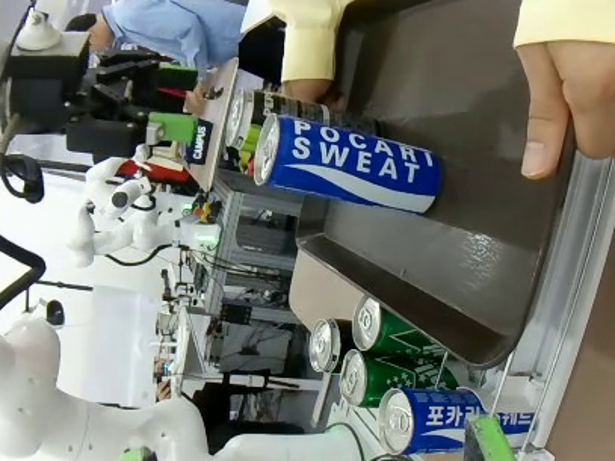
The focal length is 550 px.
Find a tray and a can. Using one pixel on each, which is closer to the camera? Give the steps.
Tray: pixel (429, 65), depth ≈ 44.0 cm
Can: pixel (305, 156), depth ≈ 37.1 cm
Compare the depths: 37.1 < 44.0
Answer: can
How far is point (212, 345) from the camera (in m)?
3.551
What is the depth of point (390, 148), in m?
0.396
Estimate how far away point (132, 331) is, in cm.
297.5
